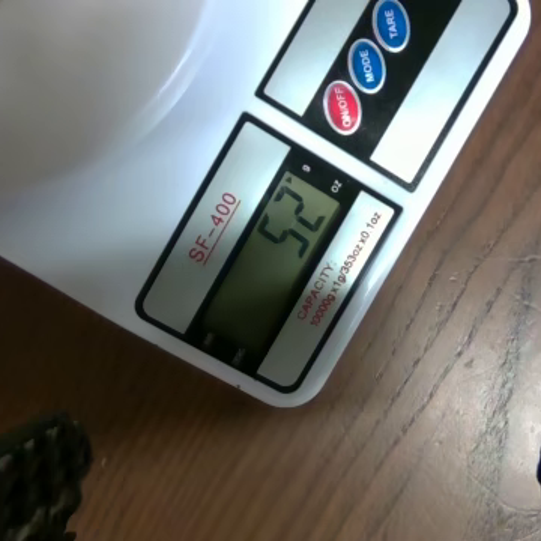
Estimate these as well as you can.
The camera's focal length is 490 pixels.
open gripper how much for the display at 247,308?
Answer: 1.9 centimetres
